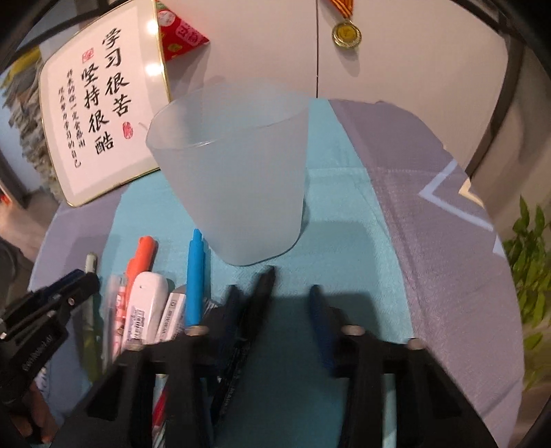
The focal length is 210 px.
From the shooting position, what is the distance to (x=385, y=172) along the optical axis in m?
0.180

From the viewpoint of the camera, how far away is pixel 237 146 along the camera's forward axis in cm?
6.5

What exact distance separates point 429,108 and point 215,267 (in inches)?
23.51

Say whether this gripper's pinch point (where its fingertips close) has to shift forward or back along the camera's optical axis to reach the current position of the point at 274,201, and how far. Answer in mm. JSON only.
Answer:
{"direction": "back", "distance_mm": 33}

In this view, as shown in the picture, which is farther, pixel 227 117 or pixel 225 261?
pixel 225 261

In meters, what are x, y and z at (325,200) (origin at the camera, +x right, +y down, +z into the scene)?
(0.042, -0.028, 0.166)

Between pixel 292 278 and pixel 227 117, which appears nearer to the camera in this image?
pixel 227 117

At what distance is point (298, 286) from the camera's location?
0.131 metres

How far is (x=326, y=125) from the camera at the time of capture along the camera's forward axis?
0.230 meters

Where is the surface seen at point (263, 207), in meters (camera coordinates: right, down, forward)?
(-0.005, -0.012, 0.096)

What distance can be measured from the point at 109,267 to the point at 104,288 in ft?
0.067

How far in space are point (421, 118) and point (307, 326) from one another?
0.577 metres

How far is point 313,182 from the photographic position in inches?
6.96

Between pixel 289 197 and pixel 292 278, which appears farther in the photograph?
pixel 292 278

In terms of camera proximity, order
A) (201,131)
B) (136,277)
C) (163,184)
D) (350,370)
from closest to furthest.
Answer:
(350,370) < (201,131) < (136,277) < (163,184)

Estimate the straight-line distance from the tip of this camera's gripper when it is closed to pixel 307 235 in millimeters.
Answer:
48

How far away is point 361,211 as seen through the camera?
158 mm

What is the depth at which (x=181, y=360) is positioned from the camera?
5.7 cm

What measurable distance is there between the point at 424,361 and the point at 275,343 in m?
0.084

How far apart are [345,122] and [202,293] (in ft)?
0.827

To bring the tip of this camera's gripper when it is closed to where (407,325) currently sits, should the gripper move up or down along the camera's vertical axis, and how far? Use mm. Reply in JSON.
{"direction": "down", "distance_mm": 22}

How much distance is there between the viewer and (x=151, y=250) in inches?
5.70

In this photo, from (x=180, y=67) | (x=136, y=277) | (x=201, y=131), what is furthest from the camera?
(x=180, y=67)

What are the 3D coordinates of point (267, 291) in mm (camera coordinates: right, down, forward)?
(-4, 34, 125)

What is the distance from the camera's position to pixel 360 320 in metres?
0.115

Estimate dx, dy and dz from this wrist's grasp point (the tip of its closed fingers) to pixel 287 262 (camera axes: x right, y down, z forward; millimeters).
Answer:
(8, -19, 11)
